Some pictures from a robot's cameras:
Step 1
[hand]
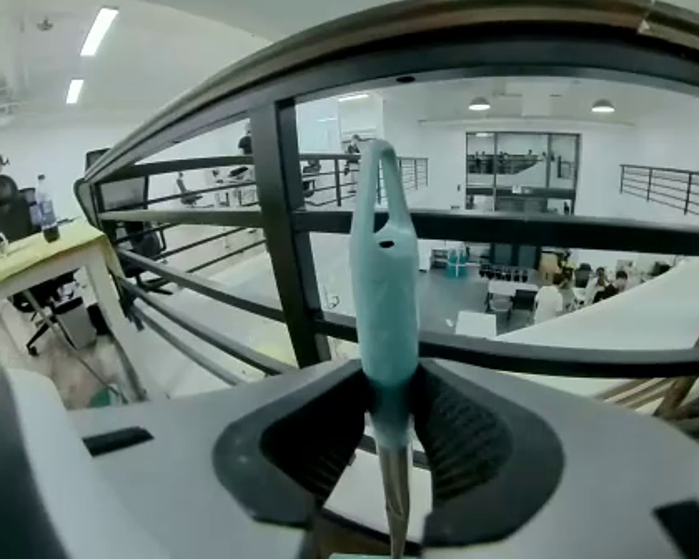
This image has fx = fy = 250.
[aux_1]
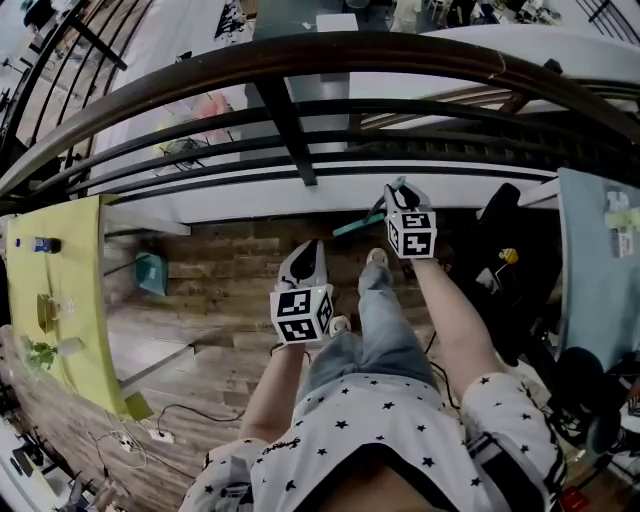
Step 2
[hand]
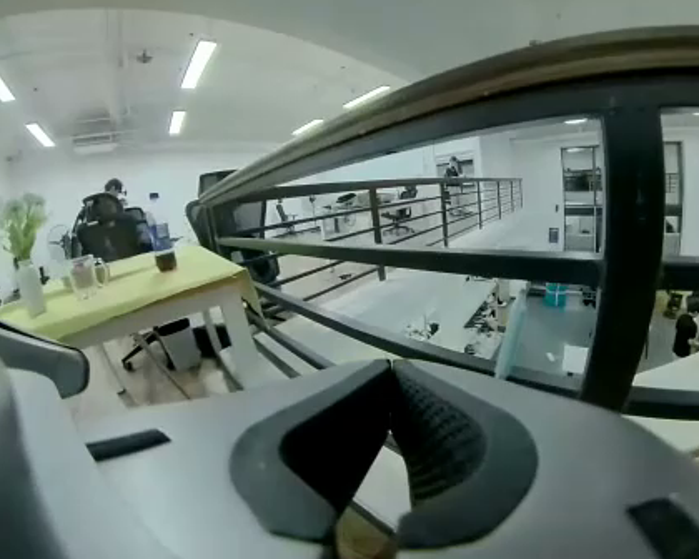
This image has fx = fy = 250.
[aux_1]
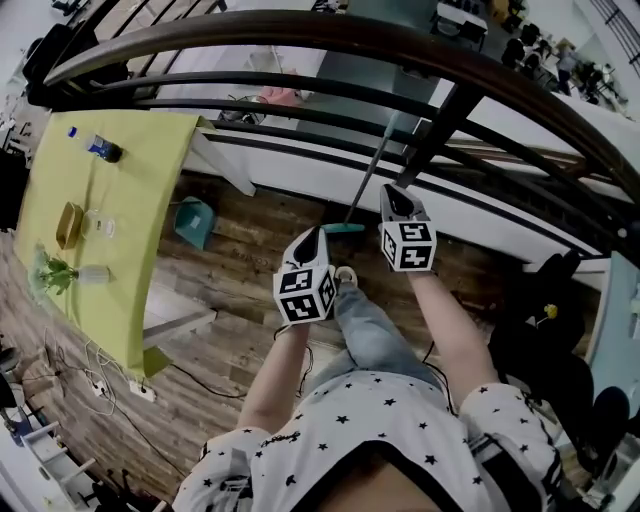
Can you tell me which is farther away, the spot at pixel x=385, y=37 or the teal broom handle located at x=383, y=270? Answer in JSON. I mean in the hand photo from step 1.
{"value": "spot at pixel x=385, y=37"}

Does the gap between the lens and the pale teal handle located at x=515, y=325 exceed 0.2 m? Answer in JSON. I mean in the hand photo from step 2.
{"value": true}

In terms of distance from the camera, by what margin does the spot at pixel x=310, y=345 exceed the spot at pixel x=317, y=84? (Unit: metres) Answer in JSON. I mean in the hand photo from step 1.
{"value_m": 0.209}

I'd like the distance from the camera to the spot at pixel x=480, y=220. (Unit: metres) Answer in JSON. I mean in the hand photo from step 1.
{"value_m": 0.226}

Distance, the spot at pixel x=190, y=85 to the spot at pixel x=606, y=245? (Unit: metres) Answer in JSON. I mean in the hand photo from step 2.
{"value_m": 4.550}

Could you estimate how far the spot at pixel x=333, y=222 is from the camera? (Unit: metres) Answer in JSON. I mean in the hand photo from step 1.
{"value_m": 0.316}

